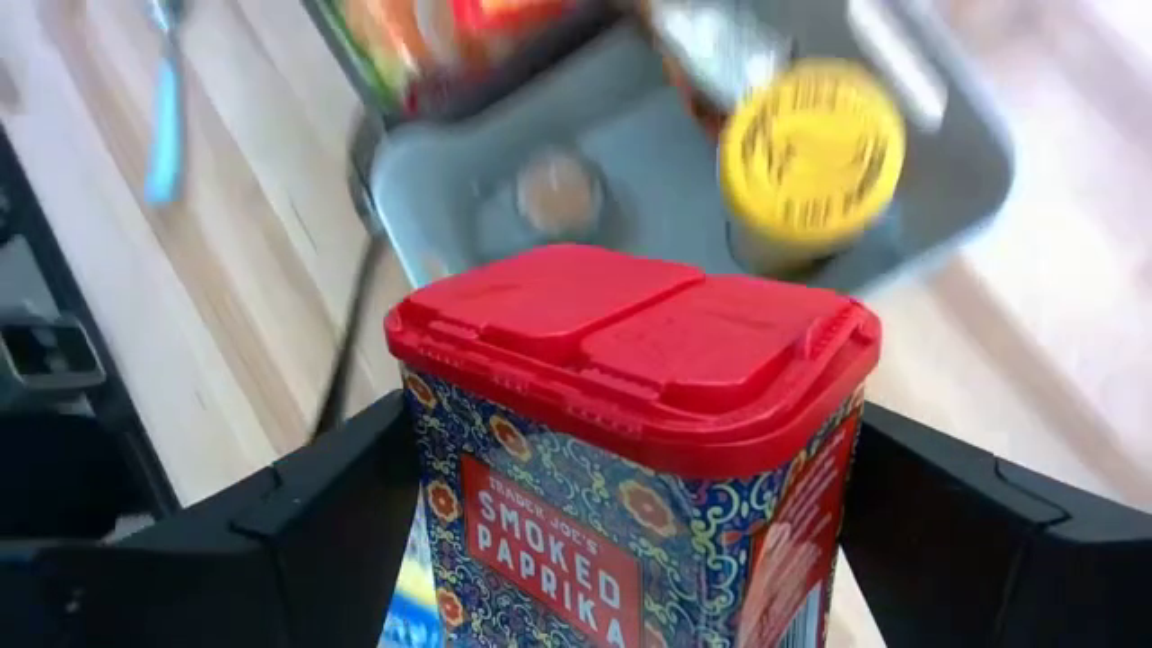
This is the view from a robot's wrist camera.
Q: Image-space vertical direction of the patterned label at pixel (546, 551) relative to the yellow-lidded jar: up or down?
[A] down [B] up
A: [A] down
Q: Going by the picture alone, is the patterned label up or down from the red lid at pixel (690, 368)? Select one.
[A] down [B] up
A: [A] down
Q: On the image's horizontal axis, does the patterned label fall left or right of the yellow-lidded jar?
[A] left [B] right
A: [A] left
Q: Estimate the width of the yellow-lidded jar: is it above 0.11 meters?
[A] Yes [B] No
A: [B] No
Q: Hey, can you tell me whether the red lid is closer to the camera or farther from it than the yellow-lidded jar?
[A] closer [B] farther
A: [A] closer
